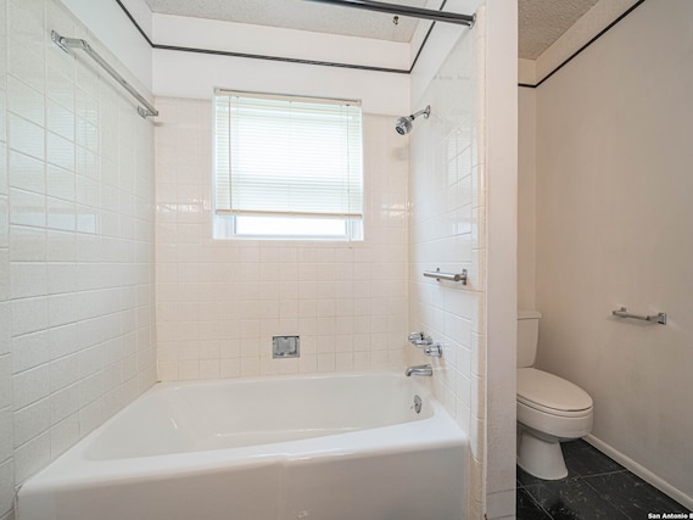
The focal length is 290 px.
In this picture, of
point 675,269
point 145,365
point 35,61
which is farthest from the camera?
point 145,365

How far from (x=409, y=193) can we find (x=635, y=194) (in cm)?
115

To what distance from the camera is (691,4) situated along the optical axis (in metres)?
1.18

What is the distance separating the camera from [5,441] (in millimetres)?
877

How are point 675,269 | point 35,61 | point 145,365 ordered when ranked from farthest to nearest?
1. point 145,365
2. point 675,269
3. point 35,61

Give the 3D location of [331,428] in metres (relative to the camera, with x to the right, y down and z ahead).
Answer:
(-0.08, 0.96, 1.70)

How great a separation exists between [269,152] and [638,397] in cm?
237

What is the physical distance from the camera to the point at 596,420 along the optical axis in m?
1.64

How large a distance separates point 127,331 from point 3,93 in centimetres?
97

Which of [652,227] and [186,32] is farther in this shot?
[186,32]

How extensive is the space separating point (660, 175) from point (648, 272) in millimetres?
461

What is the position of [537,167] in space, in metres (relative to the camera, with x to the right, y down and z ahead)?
(1.40, -0.67, 2.06)

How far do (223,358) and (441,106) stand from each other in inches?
68.9

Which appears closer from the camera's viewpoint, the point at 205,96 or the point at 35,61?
the point at 35,61

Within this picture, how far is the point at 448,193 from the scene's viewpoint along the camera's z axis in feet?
4.16

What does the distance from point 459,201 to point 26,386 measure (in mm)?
1558

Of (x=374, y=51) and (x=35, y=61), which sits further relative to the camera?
(x=374, y=51)

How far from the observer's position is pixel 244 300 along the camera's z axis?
1.73 metres

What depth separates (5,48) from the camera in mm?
892

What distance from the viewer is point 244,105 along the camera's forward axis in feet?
5.73

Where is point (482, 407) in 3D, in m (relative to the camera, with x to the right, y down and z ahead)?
(0.48, 0.52, 1.01)

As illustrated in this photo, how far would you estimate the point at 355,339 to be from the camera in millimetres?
1803

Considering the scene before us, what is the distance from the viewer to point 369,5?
1102mm
